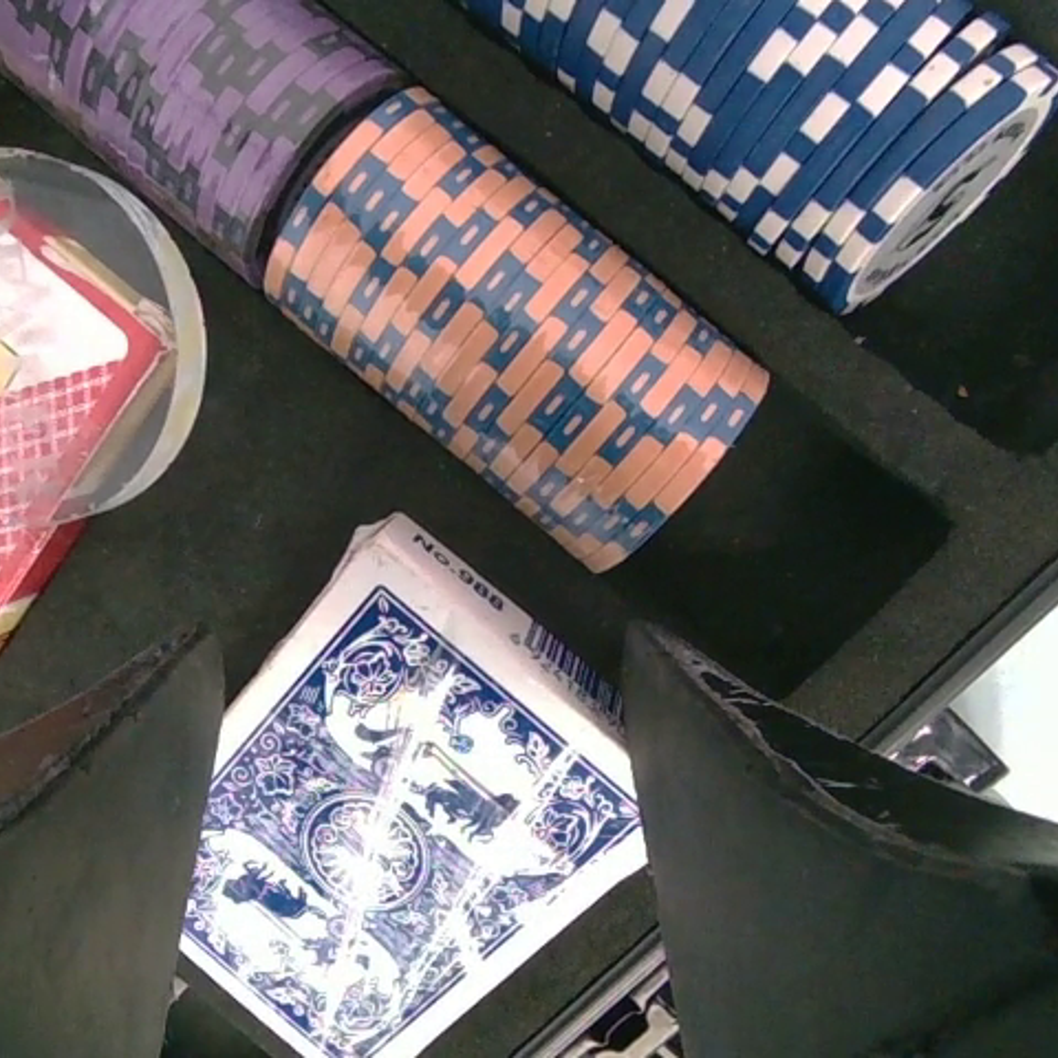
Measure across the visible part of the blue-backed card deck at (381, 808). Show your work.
Actual size ≈ 6.6 cm
Opposite edges: (242, 692), (544, 943)
Size in pixels = √((544 - 242)² + (943 - 692)²) = 393 px
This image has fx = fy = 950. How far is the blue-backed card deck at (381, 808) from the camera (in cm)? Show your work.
Depth = focal length · actual size / size in pixels = 950 · 6.6 / 393 = 16.0 cm
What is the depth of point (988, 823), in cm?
7.3
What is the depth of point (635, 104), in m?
0.129
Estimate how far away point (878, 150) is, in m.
0.117
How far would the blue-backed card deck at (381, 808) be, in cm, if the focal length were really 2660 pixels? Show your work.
Depth = focal length · actual size / size in pixels = 2660 · 6.6 / 393 = 44.7 cm
